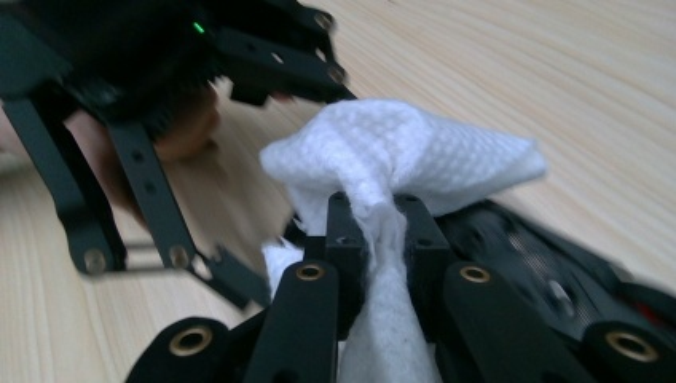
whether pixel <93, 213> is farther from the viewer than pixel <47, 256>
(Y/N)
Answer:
N
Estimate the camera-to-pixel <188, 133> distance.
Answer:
6.3 in
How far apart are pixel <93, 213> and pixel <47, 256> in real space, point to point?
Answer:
4.9 in
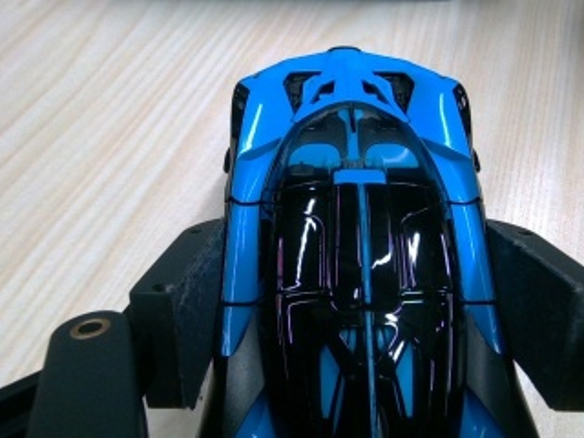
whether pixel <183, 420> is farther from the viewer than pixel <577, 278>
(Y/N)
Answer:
Y
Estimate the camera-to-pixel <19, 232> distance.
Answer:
6.2 in
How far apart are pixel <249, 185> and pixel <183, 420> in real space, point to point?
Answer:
2.6 in
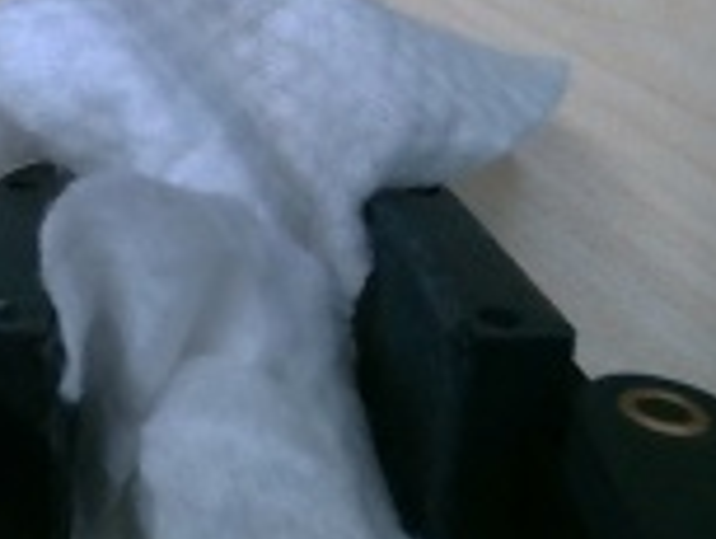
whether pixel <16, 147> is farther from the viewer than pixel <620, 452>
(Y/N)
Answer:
Y
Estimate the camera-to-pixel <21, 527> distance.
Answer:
2.9 in
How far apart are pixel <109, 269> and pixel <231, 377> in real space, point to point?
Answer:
0.5 in
